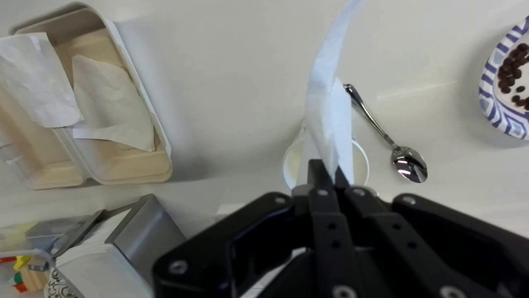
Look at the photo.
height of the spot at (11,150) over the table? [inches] 1.0
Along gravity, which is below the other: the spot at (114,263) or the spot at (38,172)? spot at (38,172)
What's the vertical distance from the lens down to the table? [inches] 15.1
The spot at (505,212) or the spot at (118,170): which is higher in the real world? spot at (118,170)
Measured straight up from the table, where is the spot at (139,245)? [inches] 3.2
